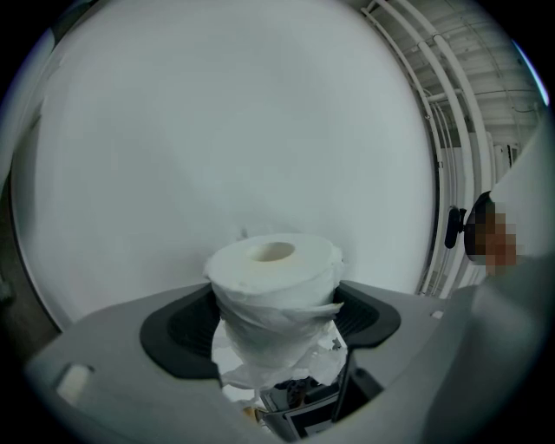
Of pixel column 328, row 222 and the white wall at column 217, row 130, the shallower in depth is the white wall at column 217, row 130.
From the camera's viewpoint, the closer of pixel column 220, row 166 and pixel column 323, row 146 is pixel column 220, row 166.
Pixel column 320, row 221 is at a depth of eleven inches.
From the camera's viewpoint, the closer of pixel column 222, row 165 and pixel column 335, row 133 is pixel column 222, row 165.
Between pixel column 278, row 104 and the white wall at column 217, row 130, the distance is five inches.
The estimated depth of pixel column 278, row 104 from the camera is nine inches.
